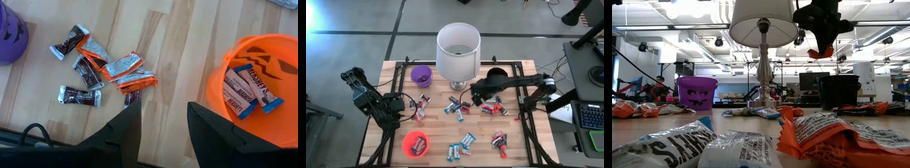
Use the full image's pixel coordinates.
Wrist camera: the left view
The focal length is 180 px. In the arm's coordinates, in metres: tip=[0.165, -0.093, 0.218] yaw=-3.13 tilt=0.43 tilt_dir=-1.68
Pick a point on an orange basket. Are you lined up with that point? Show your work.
Orange basket: at (295, 106)
Where the gripper would land: (148, 97)
Error right in the image: about 0.221 m
Error up in the image: about -0.015 m
Image right, in the arm's axes = (cos(yaw), sin(yaw)) = (cos(-3.13), sin(-3.13)) = (-1.000, -0.012)
Image up, in the arm's axes = (-sin(yaw), cos(yaw)) = (0.012, -1.000)
Move = error right * image right + error up * image up = 0.221 * (-1.000, -0.012) + (-0.015) * (0.012, -1.000) = (-0.221, 0.012) m
New position = tip + move = (0.165, -0.093) + (-0.221, 0.012) = (-0.056, -0.081) m
Distance to move = sqrt((-0.221)^2 + 0.012^2) = 0.221 m
Lined up (within 0.02 m)? 0.221 >= 0.02, so no
